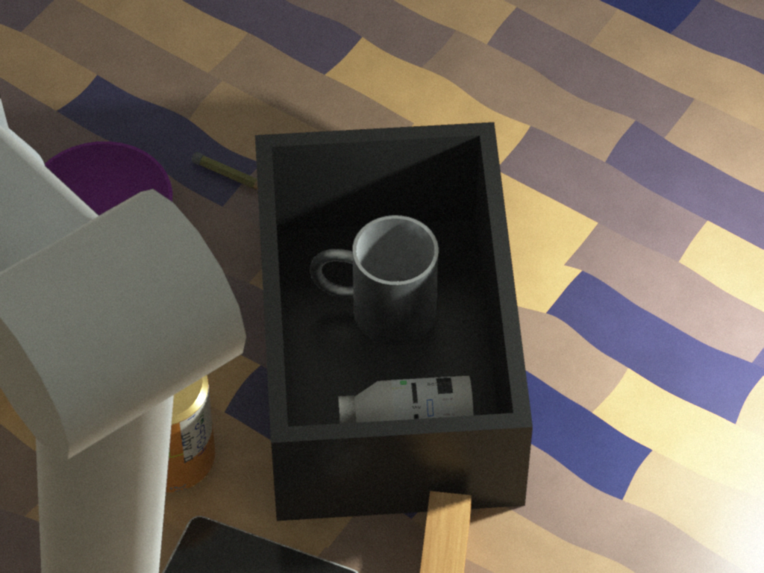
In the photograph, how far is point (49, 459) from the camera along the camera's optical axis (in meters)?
1.332

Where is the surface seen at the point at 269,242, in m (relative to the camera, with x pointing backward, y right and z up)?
(-1.943, -0.090, 0.036)

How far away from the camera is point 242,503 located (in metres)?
1.941

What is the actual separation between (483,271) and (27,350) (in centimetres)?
91.7

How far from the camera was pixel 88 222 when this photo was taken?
48.90 inches

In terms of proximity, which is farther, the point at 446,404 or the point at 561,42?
the point at 561,42

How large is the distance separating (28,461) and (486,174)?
17.35 inches

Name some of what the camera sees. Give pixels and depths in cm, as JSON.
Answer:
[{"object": "pencil", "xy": [224, 170], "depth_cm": 212.5}]

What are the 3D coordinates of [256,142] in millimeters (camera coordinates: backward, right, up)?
(-2002, -104, 120)

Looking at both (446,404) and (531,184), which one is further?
(531,184)

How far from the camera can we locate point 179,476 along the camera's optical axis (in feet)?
6.313

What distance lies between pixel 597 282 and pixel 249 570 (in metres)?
0.405

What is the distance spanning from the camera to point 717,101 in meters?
2.182

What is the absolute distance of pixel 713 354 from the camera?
2.025 metres

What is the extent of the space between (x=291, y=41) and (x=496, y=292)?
40.8 centimetres

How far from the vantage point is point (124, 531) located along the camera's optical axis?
4.617 feet

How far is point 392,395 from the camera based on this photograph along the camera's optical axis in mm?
1937

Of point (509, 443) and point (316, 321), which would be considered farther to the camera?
point (316, 321)
